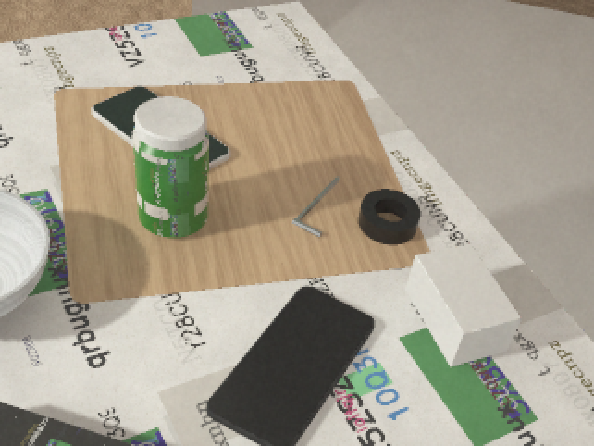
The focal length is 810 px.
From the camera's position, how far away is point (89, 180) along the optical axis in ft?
2.65

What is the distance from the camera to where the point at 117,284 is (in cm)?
71.9

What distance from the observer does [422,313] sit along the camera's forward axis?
0.72 meters

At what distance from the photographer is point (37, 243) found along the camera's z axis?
70.0 cm

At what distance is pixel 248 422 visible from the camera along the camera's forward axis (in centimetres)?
62.1

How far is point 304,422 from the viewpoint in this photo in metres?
0.62

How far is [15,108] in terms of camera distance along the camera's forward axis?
875 millimetres

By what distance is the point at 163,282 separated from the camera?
725 millimetres
